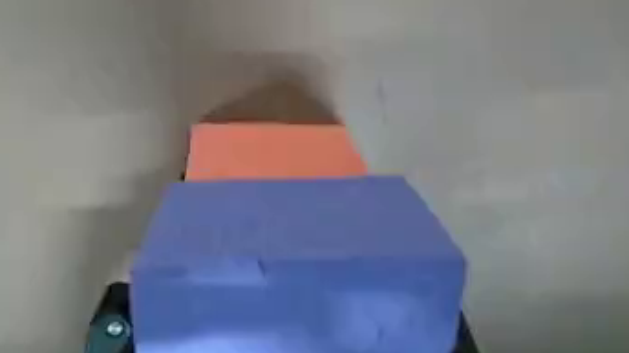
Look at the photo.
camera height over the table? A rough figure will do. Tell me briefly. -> It's 27 cm up.
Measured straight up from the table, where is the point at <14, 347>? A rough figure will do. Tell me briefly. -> It's 0 cm up.
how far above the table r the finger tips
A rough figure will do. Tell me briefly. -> I'd estimate 13 cm.
